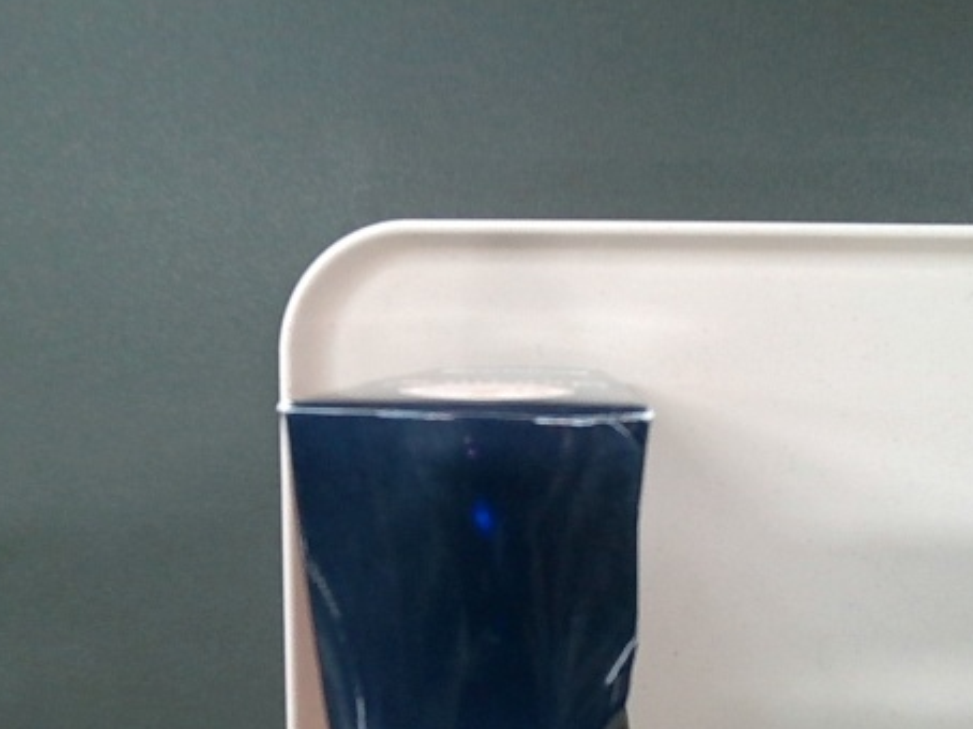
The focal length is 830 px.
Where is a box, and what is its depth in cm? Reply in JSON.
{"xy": [472, 652], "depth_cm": 8.8}
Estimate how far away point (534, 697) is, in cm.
9.1
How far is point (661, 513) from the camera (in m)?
0.220
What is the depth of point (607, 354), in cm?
21.8
